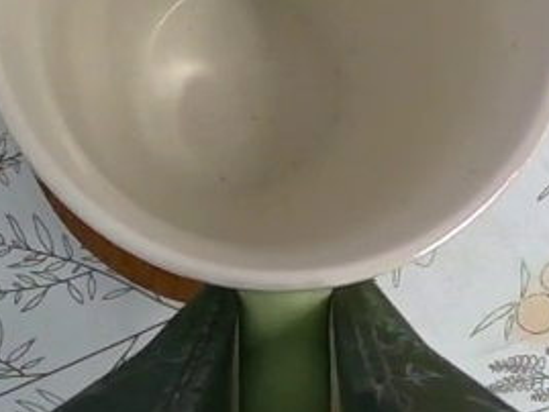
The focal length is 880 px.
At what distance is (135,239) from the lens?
4.22 inches

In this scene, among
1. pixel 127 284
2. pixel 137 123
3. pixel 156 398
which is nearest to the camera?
pixel 156 398

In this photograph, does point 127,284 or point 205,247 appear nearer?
point 205,247

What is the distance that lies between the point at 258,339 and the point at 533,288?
0.13m

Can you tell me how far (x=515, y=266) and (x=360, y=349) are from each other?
13.5 centimetres

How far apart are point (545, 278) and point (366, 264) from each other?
0.443ft

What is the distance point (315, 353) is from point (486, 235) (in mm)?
117

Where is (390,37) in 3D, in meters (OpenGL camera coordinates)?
(0.019, 0.028, -0.145)

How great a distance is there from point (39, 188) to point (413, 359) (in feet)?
0.47

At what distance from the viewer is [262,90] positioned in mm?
158

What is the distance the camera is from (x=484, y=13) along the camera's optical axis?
5.03 inches

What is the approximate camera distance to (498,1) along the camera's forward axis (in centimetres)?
12.5

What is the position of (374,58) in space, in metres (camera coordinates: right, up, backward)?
(0.017, 0.025, -0.148)

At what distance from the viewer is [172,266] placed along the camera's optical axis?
0.11 m

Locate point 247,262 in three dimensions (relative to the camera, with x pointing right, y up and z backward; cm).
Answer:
(-0.3, -0.7, -11.2)

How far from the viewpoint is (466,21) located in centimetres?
13.1

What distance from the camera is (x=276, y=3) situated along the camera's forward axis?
0.16m

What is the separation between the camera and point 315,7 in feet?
0.51

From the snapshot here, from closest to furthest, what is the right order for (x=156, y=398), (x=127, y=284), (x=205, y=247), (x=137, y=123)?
(x=156, y=398), (x=205, y=247), (x=137, y=123), (x=127, y=284)

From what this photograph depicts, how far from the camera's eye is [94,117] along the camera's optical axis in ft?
0.44

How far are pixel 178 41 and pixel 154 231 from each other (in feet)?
0.18

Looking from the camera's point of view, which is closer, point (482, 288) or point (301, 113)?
point (301, 113)

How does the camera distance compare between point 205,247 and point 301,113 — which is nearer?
point 205,247
